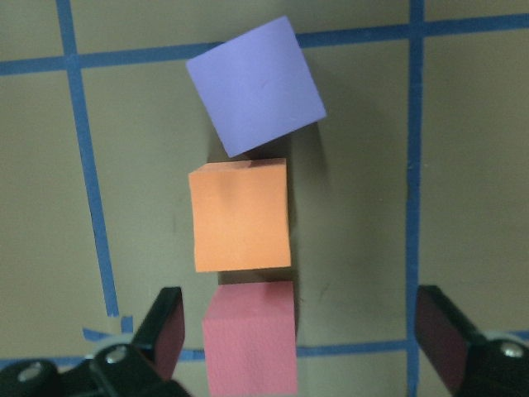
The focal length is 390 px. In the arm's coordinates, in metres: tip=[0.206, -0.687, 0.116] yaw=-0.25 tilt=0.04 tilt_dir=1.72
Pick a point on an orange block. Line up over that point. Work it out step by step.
Orange block: at (237, 196)
Where the gripper would land: (293, 218)
Gap right in the picture: about -0.034 m
Gap up in the picture: about 0.028 m
Picture right, in the arm's axes = (cos(yaw), sin(yaw)) = (cos(-0.25), sin(-0.25)) = (0.969, -0.247)
Picture up, in the arm's axes = (-sin(yaw), cos(yaw)) = (0.247, 0.969)
Move = gap right * picture right + gap up * picture up = -0.034 * (0.969, -0.247) + 0.028 * (0.247, 0.969) = (-0.026, 0.036) m
Target = tip + move = (0.206, -0.687) + (-0.026, 0.036) = (0.180, -0.651) m
Length of the move = sqrt((-0.026)^2 + 0.036^2) = 0.044 m
Lined up before moving (within 0.02 m)? 0.044 >= 0.02, so no
